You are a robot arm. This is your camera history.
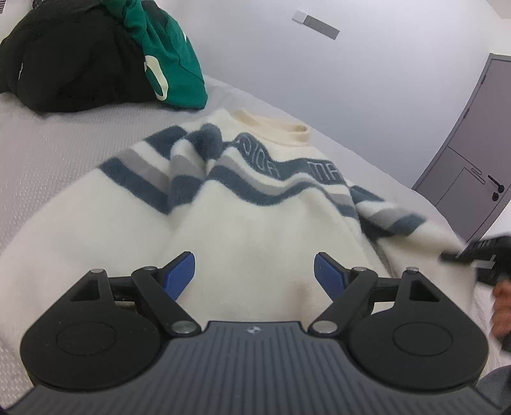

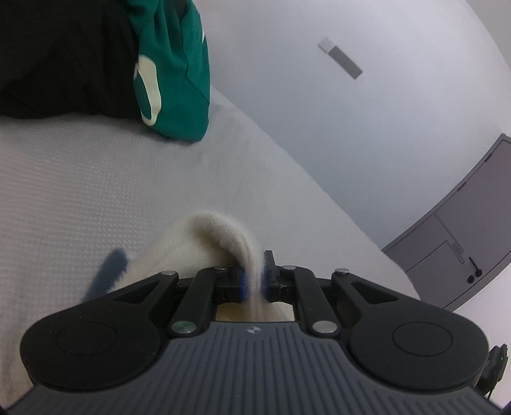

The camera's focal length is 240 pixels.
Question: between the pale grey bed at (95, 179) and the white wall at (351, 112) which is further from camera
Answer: white wall

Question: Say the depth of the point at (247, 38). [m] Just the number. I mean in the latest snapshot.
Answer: 1.3

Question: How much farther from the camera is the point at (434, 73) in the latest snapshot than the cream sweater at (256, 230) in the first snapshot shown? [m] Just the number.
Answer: 0.9

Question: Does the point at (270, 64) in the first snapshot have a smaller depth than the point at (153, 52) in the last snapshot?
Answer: No

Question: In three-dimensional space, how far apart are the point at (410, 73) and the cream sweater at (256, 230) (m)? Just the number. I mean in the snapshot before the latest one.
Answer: 1.9

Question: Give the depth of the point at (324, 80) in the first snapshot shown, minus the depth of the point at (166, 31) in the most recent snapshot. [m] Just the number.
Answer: 1.3

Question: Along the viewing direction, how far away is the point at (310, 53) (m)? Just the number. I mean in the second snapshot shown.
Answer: 1.3

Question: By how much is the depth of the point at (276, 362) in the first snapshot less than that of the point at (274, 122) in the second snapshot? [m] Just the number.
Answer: 1.5

